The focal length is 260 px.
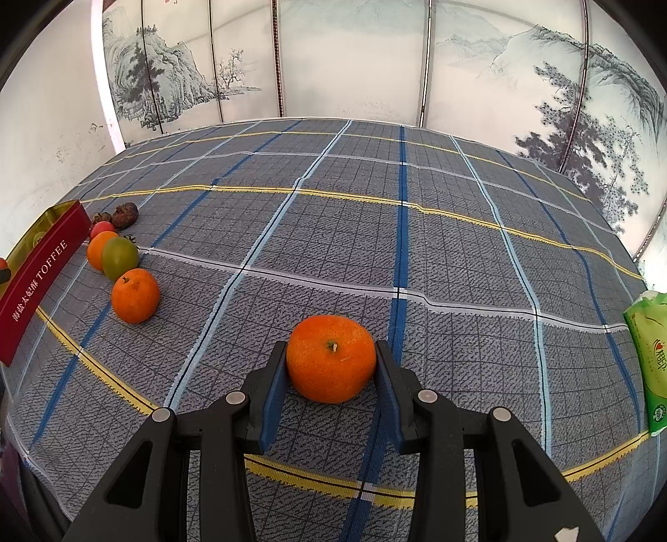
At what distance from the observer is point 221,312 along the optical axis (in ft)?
0.472

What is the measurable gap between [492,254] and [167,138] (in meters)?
0.759

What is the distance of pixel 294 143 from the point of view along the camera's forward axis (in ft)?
1.136

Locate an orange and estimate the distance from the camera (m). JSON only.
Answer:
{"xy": [332, 359], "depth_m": 0.093}

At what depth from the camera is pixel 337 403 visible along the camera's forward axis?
10.0cm

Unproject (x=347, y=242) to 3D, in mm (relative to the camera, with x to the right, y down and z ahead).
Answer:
(12, -30, 185)

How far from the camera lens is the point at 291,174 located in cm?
26.5

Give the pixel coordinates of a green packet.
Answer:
(653, 359)

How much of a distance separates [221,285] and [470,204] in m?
0.241

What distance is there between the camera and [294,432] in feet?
0.328

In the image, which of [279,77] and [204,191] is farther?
[279,77]

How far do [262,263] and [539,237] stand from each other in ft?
0.869

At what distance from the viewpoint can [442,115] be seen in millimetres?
622

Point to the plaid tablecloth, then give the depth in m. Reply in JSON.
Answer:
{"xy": [417, 209], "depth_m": 0.216}

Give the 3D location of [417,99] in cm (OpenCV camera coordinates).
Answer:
(26.8, -57.9, 62.2)

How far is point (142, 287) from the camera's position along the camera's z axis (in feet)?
0.424

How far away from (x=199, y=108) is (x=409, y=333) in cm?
144.3

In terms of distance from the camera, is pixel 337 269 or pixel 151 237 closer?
pixel 337 269

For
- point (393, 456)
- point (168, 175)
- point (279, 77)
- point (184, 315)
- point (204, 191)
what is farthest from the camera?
point (279, 77)

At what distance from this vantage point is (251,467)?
0.287 feet
